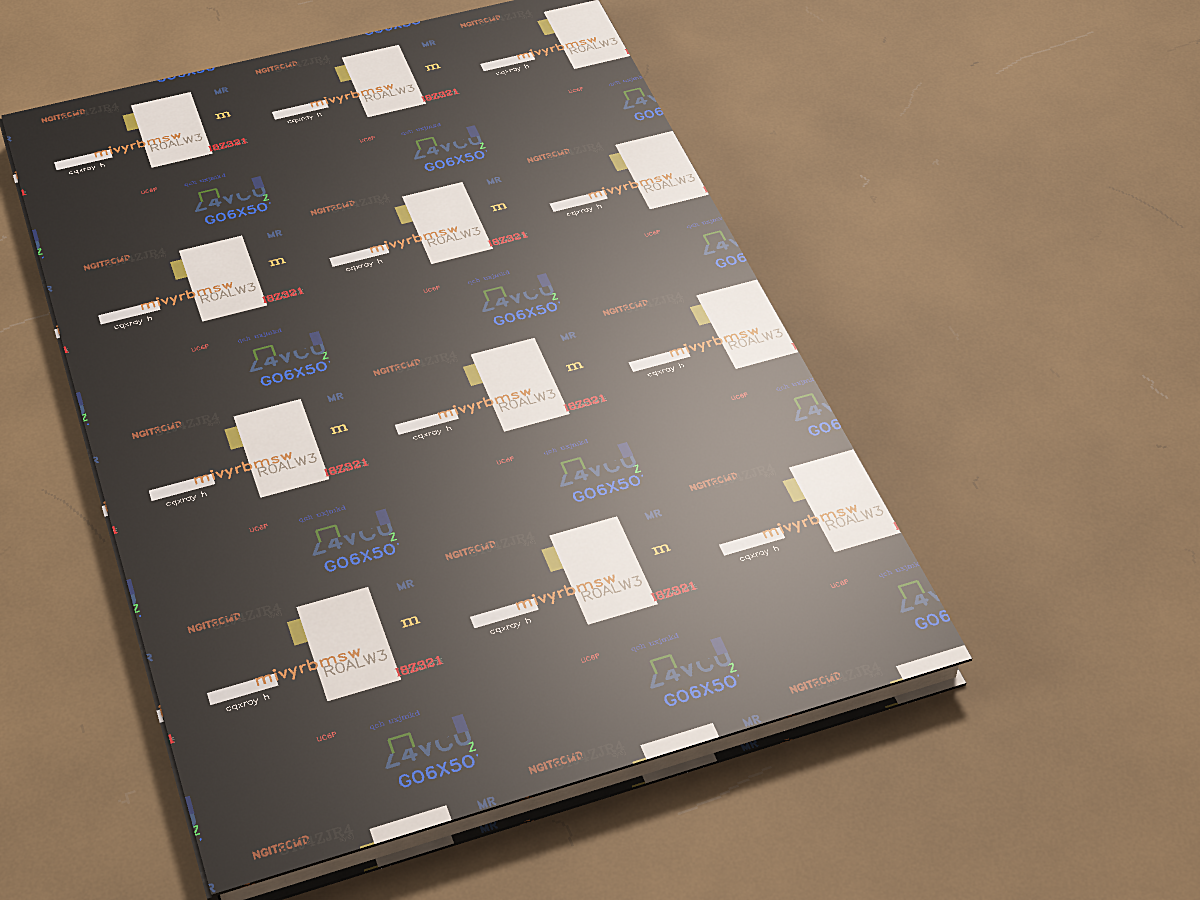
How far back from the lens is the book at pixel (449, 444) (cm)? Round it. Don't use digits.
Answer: Forty-eight centimetres
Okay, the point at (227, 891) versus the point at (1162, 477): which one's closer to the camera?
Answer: The point at (227, 891)
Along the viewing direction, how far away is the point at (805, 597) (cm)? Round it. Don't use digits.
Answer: Forty-five centimetres
